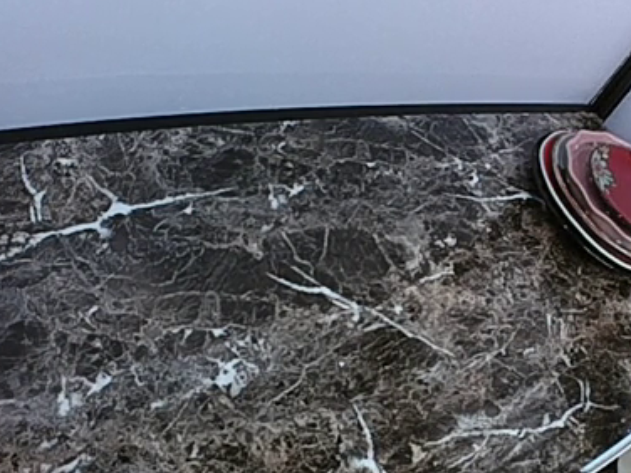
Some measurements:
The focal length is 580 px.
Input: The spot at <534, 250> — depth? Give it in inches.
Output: 23.1 in.
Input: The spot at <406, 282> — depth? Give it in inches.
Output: 19.7 in.
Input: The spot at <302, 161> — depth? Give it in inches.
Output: 21.5 in.
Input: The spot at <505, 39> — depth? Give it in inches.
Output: 26.1 in.
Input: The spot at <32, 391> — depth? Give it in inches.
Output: 13.4 in.
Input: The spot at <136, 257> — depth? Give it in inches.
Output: 16.8 in.
